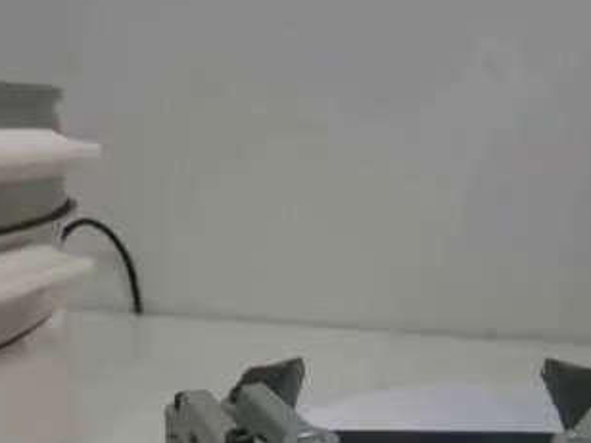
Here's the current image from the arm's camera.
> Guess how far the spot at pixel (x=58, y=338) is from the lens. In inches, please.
15.9 in.
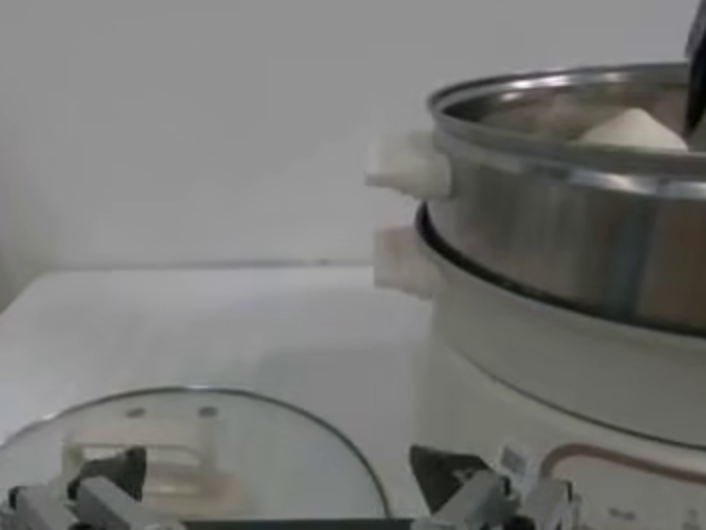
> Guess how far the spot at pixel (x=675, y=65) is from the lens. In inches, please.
20.0 in.
